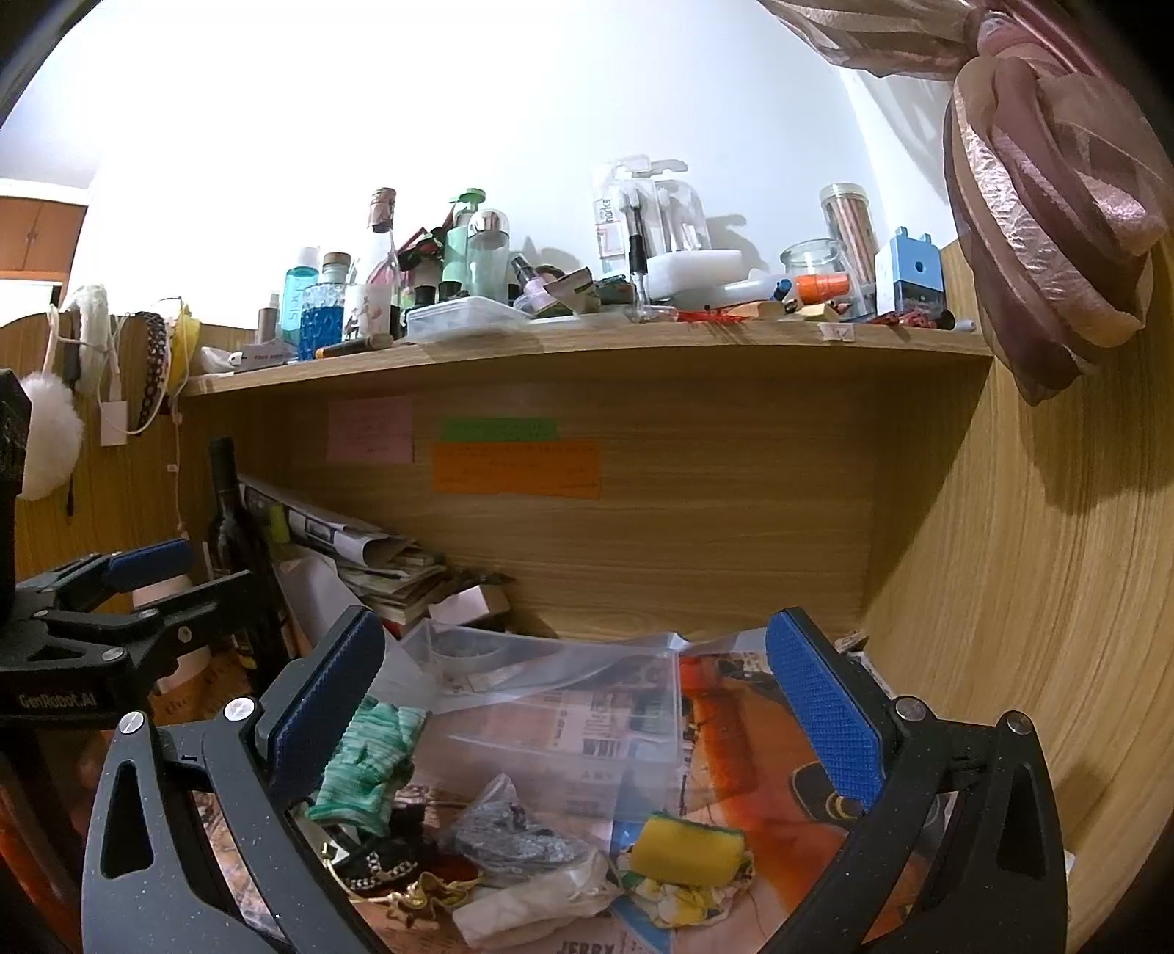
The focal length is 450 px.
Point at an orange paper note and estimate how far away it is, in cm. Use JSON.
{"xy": [544, 468], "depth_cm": 51.0}
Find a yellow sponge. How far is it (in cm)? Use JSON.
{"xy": [674, 849], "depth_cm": 18.9}
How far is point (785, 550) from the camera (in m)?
0.462
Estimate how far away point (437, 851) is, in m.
0.202
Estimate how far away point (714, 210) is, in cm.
43.9
